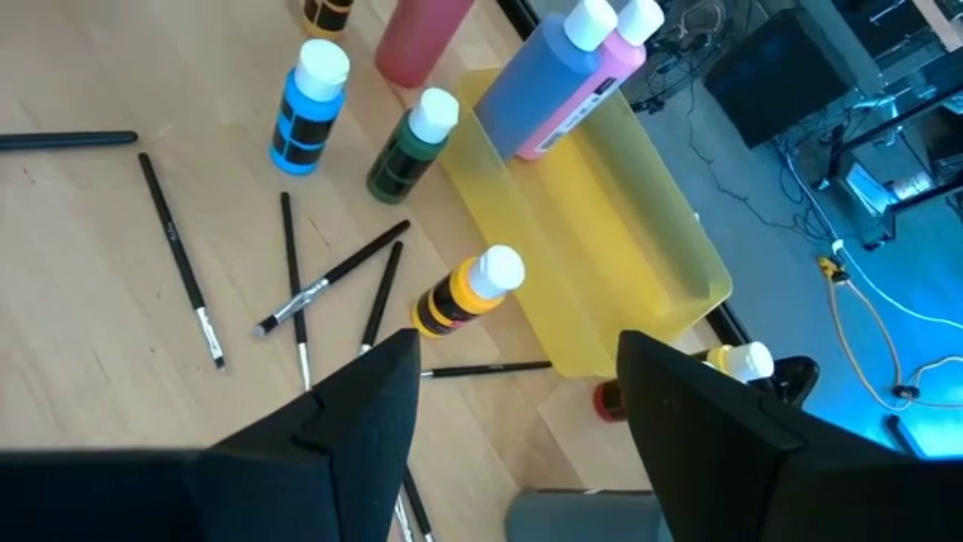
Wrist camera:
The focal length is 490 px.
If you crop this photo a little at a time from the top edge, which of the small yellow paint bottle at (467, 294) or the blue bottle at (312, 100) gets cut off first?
the blue bottle
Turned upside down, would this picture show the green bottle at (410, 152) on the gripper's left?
no
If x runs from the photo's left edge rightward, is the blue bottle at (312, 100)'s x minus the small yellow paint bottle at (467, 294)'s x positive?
no
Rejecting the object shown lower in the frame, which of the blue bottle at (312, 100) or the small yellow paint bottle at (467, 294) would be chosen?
the blue bottle
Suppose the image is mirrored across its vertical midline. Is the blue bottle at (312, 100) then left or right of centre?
right
